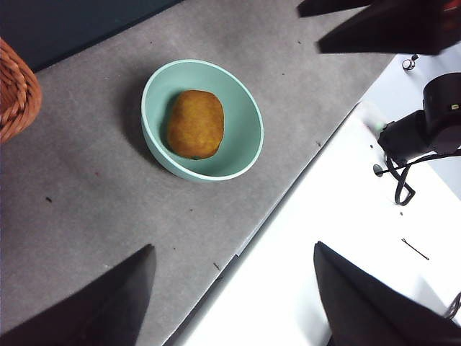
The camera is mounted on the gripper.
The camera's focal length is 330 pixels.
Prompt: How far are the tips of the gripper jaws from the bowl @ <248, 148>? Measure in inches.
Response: About 8.3 inches

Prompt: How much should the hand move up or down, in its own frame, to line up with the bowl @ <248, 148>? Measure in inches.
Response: Down: 0.8 inches

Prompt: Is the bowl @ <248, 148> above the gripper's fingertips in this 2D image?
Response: Yes

